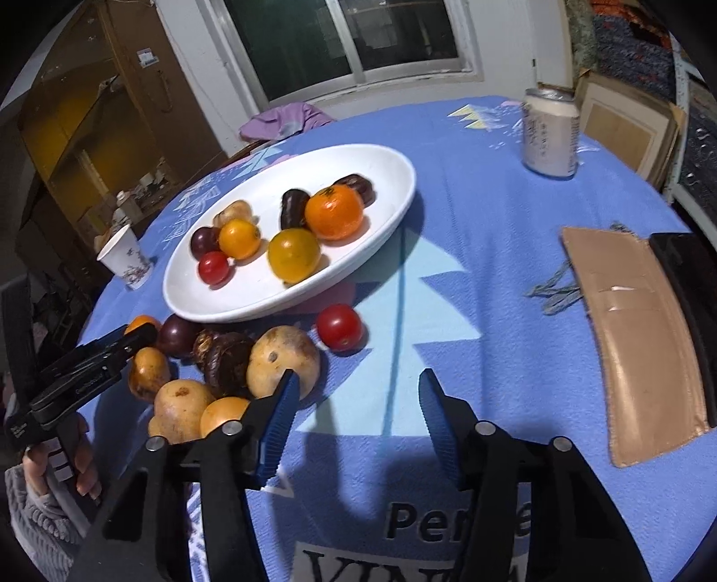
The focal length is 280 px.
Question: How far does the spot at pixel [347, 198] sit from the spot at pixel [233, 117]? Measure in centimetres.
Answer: 143 centimeters

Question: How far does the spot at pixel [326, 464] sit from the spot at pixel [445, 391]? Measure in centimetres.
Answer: 7 centimeters

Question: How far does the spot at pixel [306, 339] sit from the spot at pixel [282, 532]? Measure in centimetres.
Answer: 11 centimeters

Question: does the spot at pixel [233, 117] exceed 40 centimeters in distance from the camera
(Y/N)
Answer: Y

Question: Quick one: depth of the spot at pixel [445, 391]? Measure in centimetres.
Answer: 13 centimeters

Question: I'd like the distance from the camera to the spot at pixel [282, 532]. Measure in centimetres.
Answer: 10 centimeters

